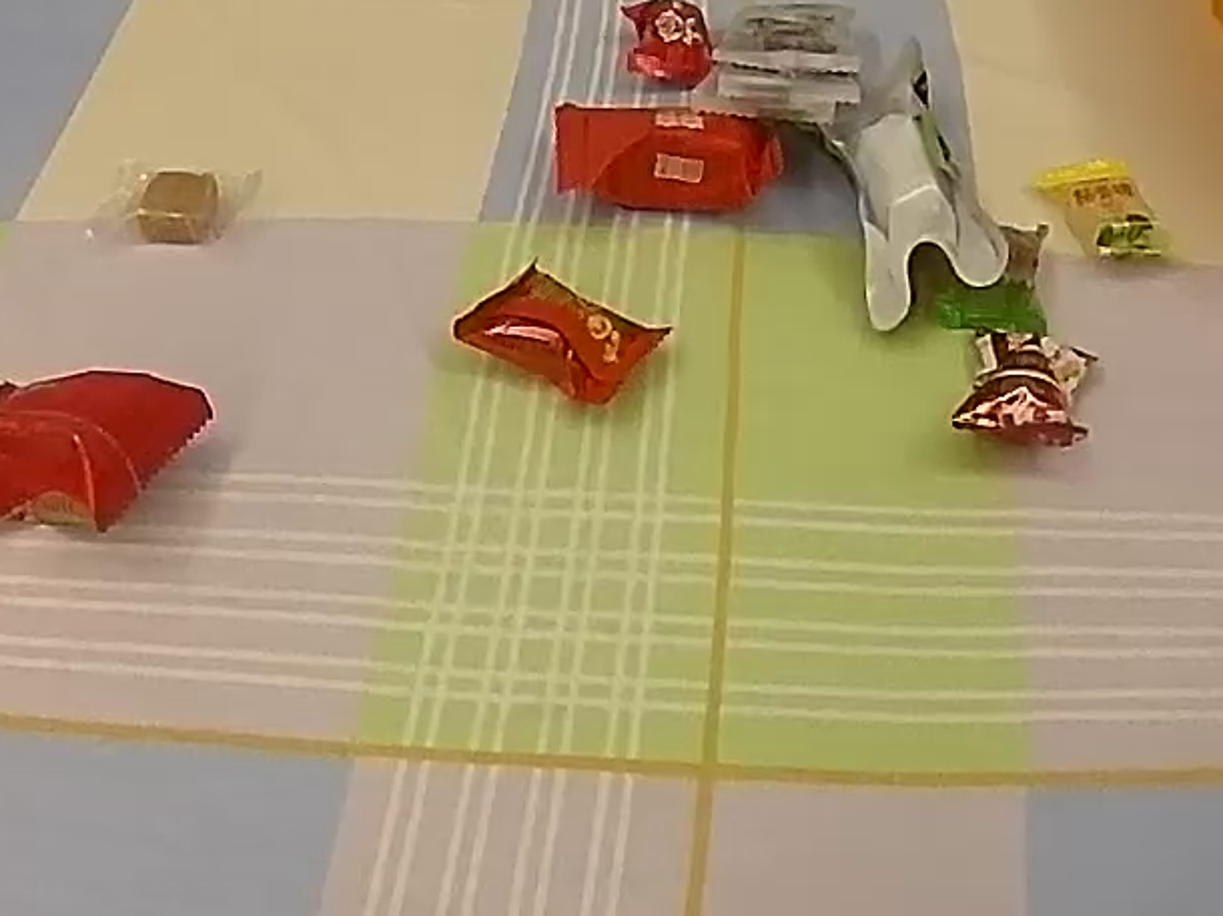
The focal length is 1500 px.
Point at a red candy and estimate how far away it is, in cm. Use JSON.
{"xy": [530, 321], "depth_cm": 38.4}
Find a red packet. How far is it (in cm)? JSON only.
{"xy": [73, 447], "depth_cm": 34.0}
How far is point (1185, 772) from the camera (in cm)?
32.8
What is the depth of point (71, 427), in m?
0.34
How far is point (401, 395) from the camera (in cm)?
39.0
